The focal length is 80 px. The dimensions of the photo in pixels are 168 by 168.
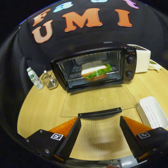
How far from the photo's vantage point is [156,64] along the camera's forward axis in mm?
373

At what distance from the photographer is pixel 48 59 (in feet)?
2.51

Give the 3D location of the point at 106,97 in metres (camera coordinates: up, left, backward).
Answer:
(-0.061, -0.091, -0.297)

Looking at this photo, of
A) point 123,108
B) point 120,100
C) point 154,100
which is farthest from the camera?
point 120,100

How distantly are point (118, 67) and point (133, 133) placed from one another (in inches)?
11.57

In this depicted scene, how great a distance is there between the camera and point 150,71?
34.7cm

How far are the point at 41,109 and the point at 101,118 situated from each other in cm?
29.5

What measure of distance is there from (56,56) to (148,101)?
85.3 cm

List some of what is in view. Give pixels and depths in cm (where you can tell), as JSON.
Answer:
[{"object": "white rectangular tray", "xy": [152, 112], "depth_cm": 15.0}, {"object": "small bottle", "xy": [34, 78], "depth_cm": 42.2}, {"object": "white appliance", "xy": [143, 60], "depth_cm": 29.7}, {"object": "black cloth booth wall", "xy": [152, 30]}, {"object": "door handle", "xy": [100, 112], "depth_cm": 20.5}, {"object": "sandwich", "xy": [96, 70], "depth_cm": 25.2}]

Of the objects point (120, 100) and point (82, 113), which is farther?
point (120, 100)

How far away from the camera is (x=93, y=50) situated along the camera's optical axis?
0.767 feet

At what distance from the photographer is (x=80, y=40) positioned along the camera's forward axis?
1.968ft

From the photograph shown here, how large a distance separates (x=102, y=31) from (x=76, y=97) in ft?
2.15

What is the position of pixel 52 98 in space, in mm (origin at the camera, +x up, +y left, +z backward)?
(-82, 170, -375)

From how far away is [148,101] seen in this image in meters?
0.18

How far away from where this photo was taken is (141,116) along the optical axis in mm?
177

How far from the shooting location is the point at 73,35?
1.844 ft

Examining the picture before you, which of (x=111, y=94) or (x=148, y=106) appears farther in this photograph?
(x=111, y=94)
